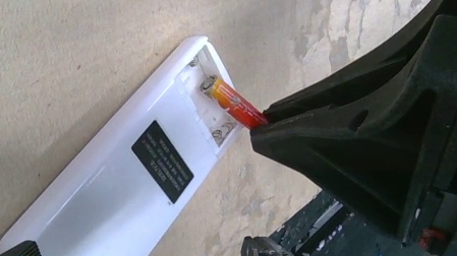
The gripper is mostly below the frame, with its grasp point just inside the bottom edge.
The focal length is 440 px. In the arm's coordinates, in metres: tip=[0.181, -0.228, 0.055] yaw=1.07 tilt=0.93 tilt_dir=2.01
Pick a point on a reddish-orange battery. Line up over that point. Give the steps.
Reddish-orange battery: at (218, 90)
Spot straight below the gripper: (100, 226)
Offset right in the picture ~ 0.063 m
Offset up in the picture ~ 0.054 m
Picture right, in the arm's axes = (cos(yaw), sin(yaw)) = (cos(1.07), sin(1.07)) = (0.480, 0.877)
Picture up, in the arm's axes = (-sin(yaw), cos(yaw)) = (-0.877, 0.480)
Move = offset right * picture right + offset up * picture up = 0.063 * (0.480, 0.877) + 0.054 * (-0.877, 0.480) = (-0.017, 0.081) m
New position = tip + move = (0.181, -0.228) + (-0.017, 0.081) = (0.164, -0.147) m
Length of the move = sqrt((-0.017)**2 + 0.081**2) = 0.083 m
Lined up before moving (within 0.02 m)? 0.083 >= 0.02, so no
